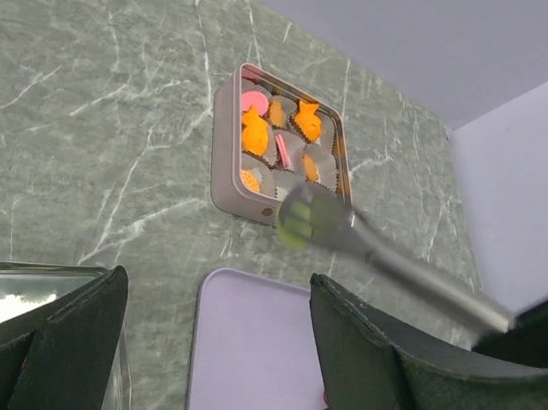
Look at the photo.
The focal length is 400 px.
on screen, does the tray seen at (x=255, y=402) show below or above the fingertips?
below
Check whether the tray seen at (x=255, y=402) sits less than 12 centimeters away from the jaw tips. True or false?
false
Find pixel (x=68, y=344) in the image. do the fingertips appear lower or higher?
higher
